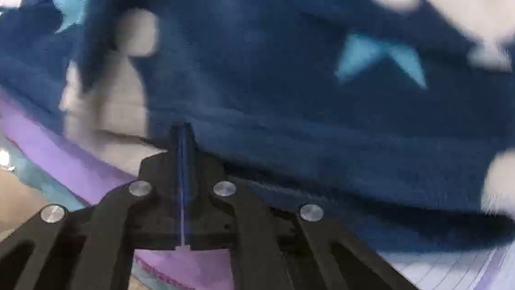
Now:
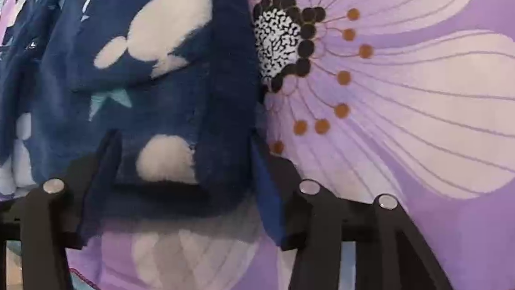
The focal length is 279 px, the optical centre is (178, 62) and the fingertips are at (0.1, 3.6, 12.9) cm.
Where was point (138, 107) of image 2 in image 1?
[440, 96]
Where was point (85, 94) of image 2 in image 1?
[331, 27]
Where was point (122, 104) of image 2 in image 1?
[413, 78]
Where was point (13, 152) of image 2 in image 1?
[104, 71]
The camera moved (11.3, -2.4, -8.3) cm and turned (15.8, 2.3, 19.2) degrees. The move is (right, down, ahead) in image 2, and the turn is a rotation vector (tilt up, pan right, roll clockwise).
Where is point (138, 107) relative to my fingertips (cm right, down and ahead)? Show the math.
In image 1: (440, 96)
Lens distortion: too large to triangulate
Depth by eye ≈ 14.5 cm
Right of the camera = (x - centre x) × depth / focal length = (138 - 178) × 14.5 / 279 = -2.1 cm
Down from the camera = (y - centre y) × depth / focal length = (107 - 62) × 14.5 / 279 = 2.3 cm
From the fingertips = (right, down, depth) - fingertips = (-2.1, 2.3, 14.5) - (0.1, 3.6, 12.9) = (-2.2, -1.3, 1.6) cm
Is that point where the fingertips would close? no
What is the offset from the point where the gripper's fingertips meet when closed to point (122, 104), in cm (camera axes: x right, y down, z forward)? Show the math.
In image 1: (413, 78)
Lens distortion: too large to triangulate
Depth by eye ≈ 15.4 cm
Right of the camera = (x - centre x) × depth / focal length = (122 - 178) × 15.4 / 279 = -3.1 cm
Down from the camera = (y - centre y) × depth / focal length = (104 - 62) × 15.4 / 279 = 2.3 cm
From the fingertips = (right, down, depth) - fingertips = (-3.1, 2.3, 15.4) - (0.1, 3.6, 12.9) = (-3.2, -1.3, 2.5) cm
Is that point where the fingertips would close? no
